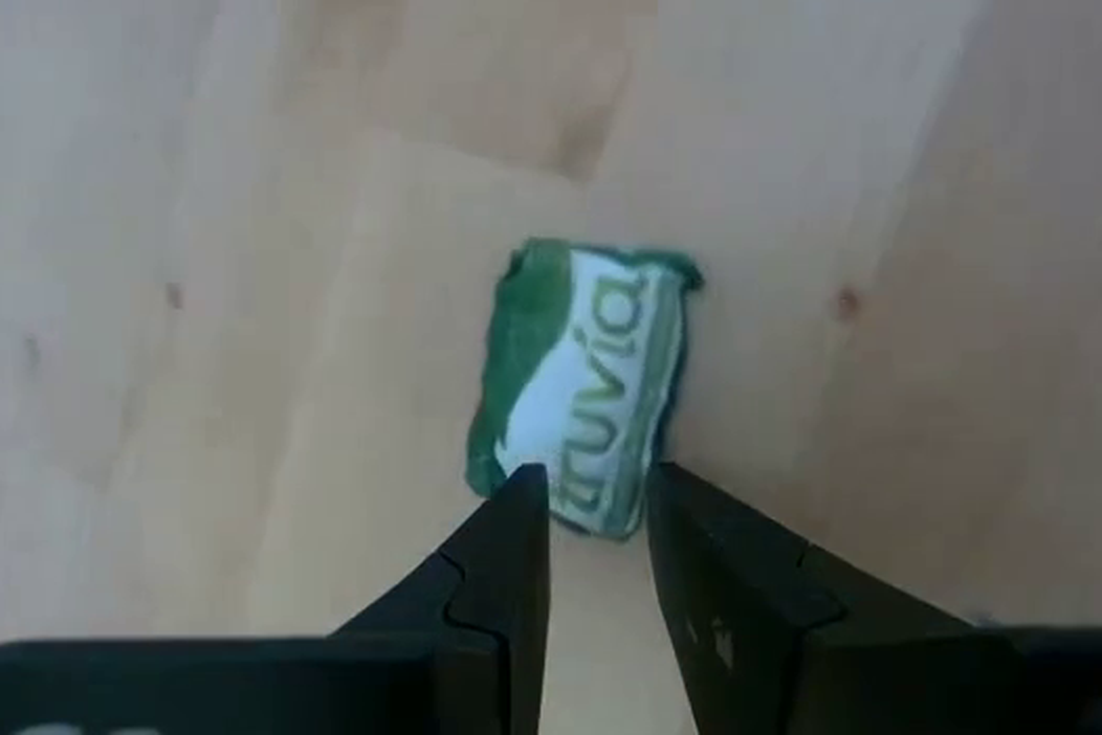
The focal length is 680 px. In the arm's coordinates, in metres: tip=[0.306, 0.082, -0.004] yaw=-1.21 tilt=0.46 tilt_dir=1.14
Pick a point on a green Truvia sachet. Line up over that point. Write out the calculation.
Green Truvia sachet: pixel (587, 336)
Going straight down, the gripper lands at: (592, 484)
Offset right in the picture ≈ -0.001 m
Offset up in the picture ≈ 0.024 m
Picture right, in the arm's axes = (cos(yaw), sin(yaw)) = (cos(-1.21), sin(-1.21)) = (0.353, -0.936)
Picture up, in the arm's axes = (-sin(yaw), cos(yaw)) = (0.936, 0.353)
Move = offset right * picture right + offset up * picture up = -0.001 * (0.353, -0.936) + 0.024 * (0.936, 0.353) = (0.022, 0.009) m
New position = tip + move = (0.306, 0.082) + (0.022, 0.009) = (0.328, 0.091) m
Length of the move = sqrt(0.022^2 + 0.009^2) = 0.024 m
Lined up already (within 0.02 m)? 0.024 >= 0.02, so no
